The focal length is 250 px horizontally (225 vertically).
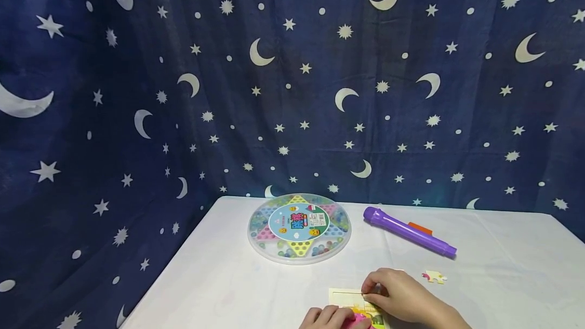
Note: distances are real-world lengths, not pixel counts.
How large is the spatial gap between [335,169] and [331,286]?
0.360m

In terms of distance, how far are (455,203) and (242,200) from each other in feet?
2.189

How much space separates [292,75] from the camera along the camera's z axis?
0.649 metres

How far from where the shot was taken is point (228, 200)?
0.844 m

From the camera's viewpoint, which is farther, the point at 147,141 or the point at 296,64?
the point at 296,64

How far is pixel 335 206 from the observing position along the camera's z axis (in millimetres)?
765

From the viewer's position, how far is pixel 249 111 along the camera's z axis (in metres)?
0.716

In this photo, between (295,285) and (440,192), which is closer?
(295,285)

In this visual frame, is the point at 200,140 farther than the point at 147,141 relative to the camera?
Yes

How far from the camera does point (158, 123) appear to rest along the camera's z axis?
1.882ft

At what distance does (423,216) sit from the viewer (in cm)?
70.6

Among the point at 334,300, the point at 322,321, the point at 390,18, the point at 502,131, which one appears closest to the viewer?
the point at 322,321

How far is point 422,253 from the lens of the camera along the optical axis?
0.598 meters

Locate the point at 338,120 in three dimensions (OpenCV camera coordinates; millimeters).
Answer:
(127, -134, 690)

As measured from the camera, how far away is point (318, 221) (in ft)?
2.287

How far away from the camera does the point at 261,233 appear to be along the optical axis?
67.3cm

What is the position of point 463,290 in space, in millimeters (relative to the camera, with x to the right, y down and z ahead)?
(356, 290, 513)

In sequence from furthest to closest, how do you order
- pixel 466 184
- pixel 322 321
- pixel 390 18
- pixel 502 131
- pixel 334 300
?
1. pixel 466 184
2. pixel 502 131
3. pixel 390 18
4. pixel 334 300
5. pixel 322 321

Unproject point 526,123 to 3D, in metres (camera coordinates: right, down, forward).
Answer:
(0.606, -0.119, 0.632)

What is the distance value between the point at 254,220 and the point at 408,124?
518mm

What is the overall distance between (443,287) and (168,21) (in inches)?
35.39

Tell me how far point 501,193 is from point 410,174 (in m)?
0.267

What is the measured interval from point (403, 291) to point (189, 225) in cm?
57.8
